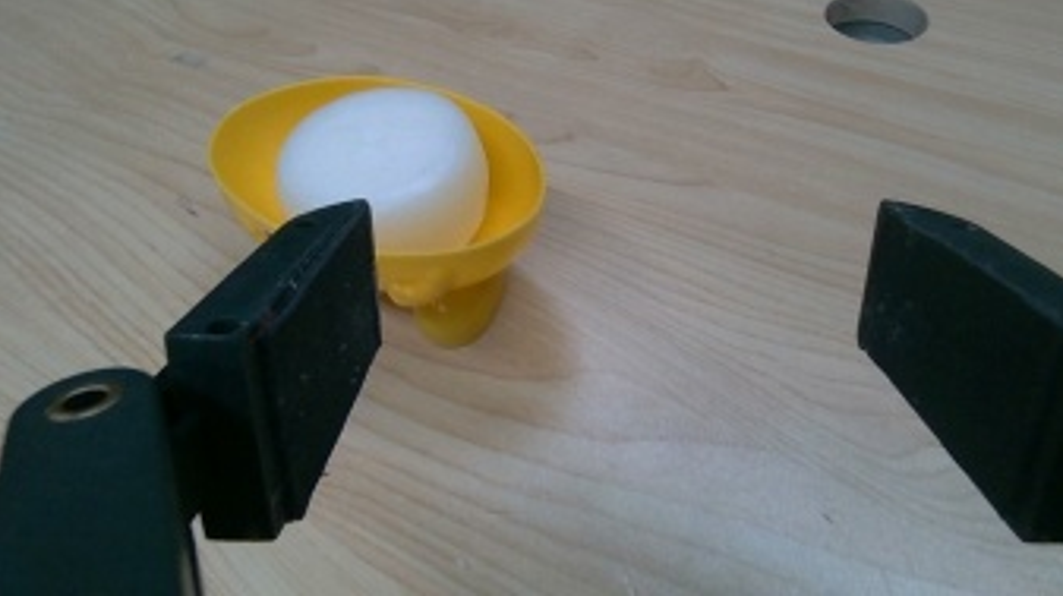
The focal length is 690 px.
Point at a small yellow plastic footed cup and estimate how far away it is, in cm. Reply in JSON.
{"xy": [446, 285], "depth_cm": 20.4}
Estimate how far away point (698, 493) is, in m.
0.20
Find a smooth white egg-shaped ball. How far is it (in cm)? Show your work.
Position in the image: (386, 146)
Edge pixels: (279, 170), (487, 170)
Size in pixels = 487 - 279 = 208 px
Actual size ≈ 6.4 cm
Distance = focal length * actual size / size in pixels = 690 * 6.4 / 208 = 21.2 cm
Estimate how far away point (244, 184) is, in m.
0.23
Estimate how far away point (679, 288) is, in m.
0.24
